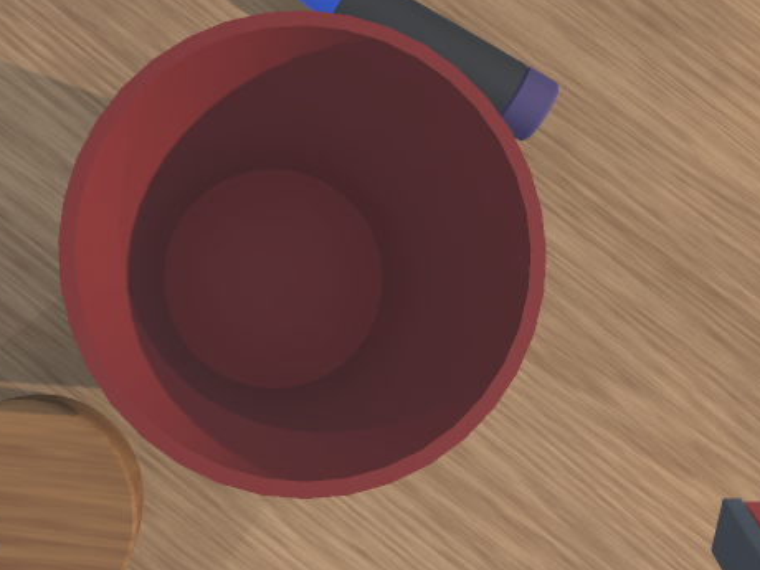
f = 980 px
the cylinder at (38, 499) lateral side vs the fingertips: left
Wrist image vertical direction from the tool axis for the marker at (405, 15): up
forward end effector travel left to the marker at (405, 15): 0.157 m
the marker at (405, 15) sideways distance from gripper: right by 0.024 m
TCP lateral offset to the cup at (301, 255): left by 0.003 m
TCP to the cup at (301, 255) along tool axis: 0.135 m
